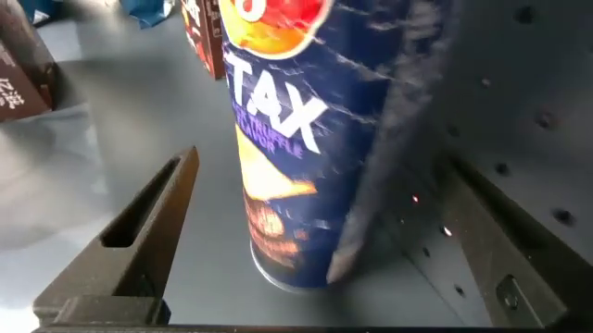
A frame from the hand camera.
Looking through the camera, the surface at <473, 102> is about 0.123 m away.
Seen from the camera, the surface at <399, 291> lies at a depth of 0.196 m.
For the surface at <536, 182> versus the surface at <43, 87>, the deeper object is the surface at <43, 87>.
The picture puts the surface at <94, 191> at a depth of 0.232 m.
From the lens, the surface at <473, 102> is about 0.123 m away.
